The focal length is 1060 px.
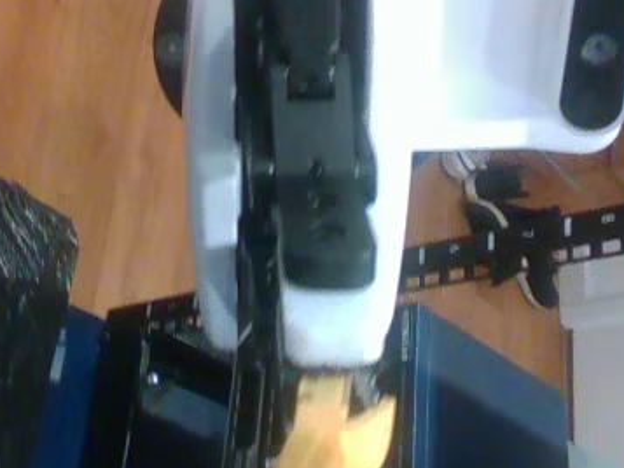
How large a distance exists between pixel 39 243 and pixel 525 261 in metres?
0.302

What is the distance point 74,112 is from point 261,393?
1.393 m

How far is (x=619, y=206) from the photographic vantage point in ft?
1.891

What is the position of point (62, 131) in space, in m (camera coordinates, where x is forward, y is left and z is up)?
(1.906, 0.452, 0.186)

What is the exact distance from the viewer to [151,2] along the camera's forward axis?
2.187 meters

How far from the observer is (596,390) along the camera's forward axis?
11.099 ft

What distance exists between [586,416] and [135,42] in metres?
1.969

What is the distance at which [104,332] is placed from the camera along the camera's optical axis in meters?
0.786

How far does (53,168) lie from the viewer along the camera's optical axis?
1.873 m

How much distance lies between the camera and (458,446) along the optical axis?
626 millimetres

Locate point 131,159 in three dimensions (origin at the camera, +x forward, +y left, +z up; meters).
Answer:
(2.052, 0.350, 0.145)

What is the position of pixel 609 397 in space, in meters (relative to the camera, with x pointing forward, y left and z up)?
(3.350, -0.907, -0.502)

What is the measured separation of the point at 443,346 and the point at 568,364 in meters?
2.968

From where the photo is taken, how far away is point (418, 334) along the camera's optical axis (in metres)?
0.613

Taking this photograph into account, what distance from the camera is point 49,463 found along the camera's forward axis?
2.340 feet

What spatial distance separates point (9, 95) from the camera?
1.819 m
